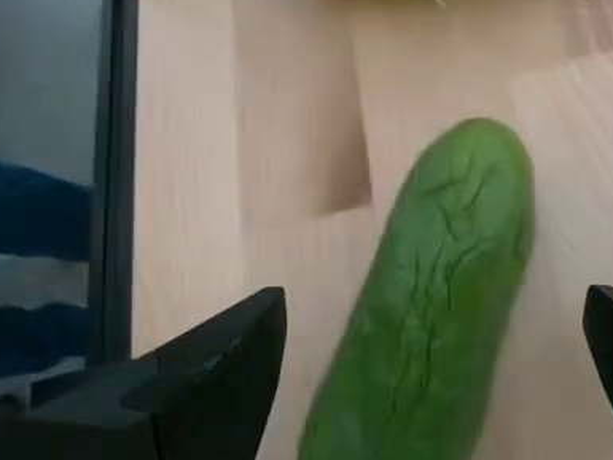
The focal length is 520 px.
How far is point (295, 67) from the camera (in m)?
0.184
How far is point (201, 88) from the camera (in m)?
0.195
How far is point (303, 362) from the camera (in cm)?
15.5
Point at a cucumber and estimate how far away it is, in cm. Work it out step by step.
Location: (394, 421)
Endpoints: (358, 299), (498, 349)
Size in the image = √((498 − 358)² + (349 − 299)²) = 149 px
True size ≈ 3.5 cm
Depth = focal length × true size ÷ size in the image = 520 × 3.5 ÷ 149 = 12.2 cm
